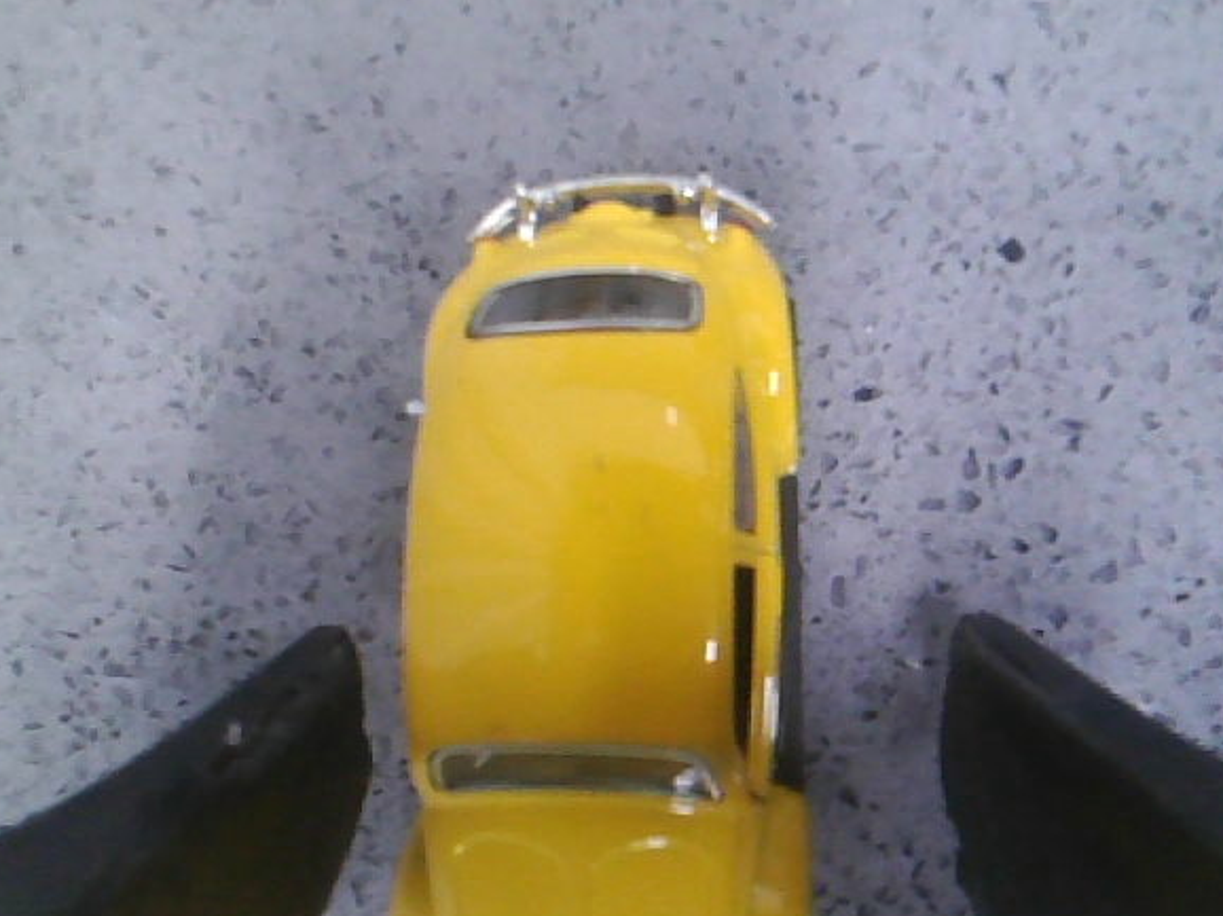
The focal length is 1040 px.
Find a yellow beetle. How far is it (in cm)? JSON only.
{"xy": [608, 849], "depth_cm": 10.3}
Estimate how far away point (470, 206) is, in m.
0.153
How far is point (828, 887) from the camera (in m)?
0.129
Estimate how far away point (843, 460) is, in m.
0.140
